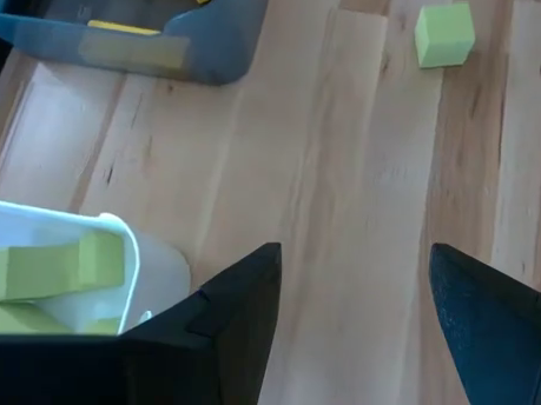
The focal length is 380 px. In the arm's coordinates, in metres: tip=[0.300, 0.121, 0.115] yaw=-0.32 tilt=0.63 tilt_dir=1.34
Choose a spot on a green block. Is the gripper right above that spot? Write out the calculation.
Green block: at (11, 318)
Spot straight below the gripper: (357, 285)
Error right in the picture ≈ -0.185 m
Error up in the picture ≈ -0.019 m
Picture right, in the arm's axes = (cos(yaw), sin(yaw)) = (cos(-0.32), sin(-0.32)) = (0.949, -0.315)
Picture up, in the arm's axes = (-sin(yaw), cos(yaw)) = (0.315, 0.949)
Move = error right × picture right + error up × picture up = -0.185 × (0.949, -0.315) + (-0.019) × (0.315, 0.949) = (-0.182, 0.040) m
Goal = tip + move = (0.300, 0.121) + (-0.182, 0.040) = (0.118, 0.161) m
Length of the move = √((-0.182)² + 0.040²) = 0.186 m
Lined up (within 0.02 m)? 0.186 ≥ 0.02, so no
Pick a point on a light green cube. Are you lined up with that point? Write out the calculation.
Light green cube: at (446, 35)
Spot straight below the gripper: (357, 285)
Error right in the picture ≈ 0.059 m
Error up in the picture ≈ 0.153 m
Picture right, in the arm's axes = (cos(yaw), sin(yaw)) = (cos(-0.32), sin(-0.32)) = (0.949, -0.315)
Picture up, in the arm's axes = (-sin(yaw), cos(yaw)) = (0.315, 0.949)
Move = error right × picture right + error up × picture up = 0.059 × (0.949, -0.315) + 0.153 × (0.315, 0.949) = (0.104, 0.127) m
Goal = tip + move = (0.300, 0.121) + (0.104, 0.127) = (0.404, 0.248) m
Length of the move = √(0.104² + 0.127²) = 0.164 m
Lined up (within 0.02 m)? 0.164 ≥ 0.02, so no
